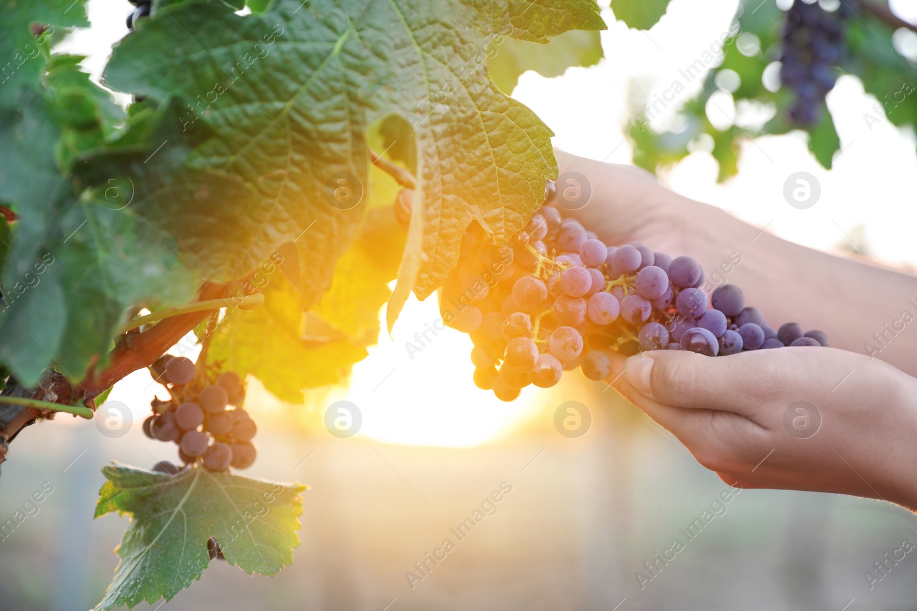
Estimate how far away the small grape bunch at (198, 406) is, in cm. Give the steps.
Edge pixels: (187, 358), (187, 464)
True size: about 4.5 cm
Apparent size = 464 - 358 = 106 px
Focal length: about 1660 px
Distance from the camera = focal length * true size / apparent size = 1660 * 4.5 / 106 = 70.5 cm
